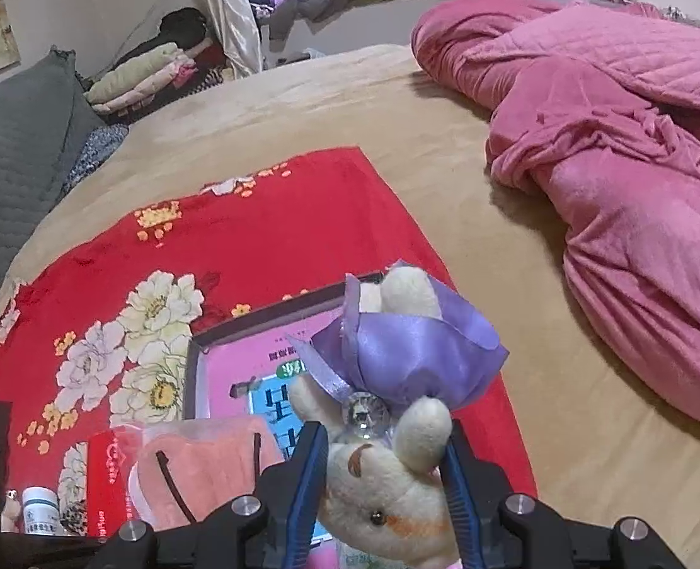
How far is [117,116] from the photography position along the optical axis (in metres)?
1.57

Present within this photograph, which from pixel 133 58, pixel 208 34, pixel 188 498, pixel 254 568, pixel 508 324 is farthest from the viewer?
pixel 208 34

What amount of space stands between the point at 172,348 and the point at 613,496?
493 millimetres

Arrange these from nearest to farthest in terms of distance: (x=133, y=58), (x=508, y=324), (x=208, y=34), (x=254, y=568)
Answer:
(x=254, y=568)
(x=508, y=324)
(x=133, y=58)
(x=208, y=34)

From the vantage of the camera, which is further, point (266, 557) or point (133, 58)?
point (133, 58)

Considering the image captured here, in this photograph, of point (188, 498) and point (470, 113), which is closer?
point (188, 498)

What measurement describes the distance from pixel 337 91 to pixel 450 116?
424 mm

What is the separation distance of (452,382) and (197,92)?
74.38 inches

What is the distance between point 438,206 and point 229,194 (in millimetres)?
360

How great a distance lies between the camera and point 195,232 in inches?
23.82

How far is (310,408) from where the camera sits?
0.425ft

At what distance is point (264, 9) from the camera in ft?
7.44

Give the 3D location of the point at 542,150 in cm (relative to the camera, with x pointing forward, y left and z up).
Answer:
(39.8, -22.2, 16.5)

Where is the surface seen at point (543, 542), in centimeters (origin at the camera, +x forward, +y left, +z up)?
(5.7, -3.8, -5.0)

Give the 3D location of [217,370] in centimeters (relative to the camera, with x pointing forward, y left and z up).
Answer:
(39.3, 14.4, -8.9)

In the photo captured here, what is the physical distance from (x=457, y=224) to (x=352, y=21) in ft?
8.53

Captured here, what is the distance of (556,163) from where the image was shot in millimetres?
387

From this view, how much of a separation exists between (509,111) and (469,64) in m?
0.30

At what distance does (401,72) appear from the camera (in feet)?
3.60

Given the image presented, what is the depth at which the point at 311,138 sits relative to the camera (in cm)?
80.9

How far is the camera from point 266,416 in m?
0.34

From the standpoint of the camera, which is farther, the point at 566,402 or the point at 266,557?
the point at 566,402

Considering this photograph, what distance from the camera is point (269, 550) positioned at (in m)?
0.06
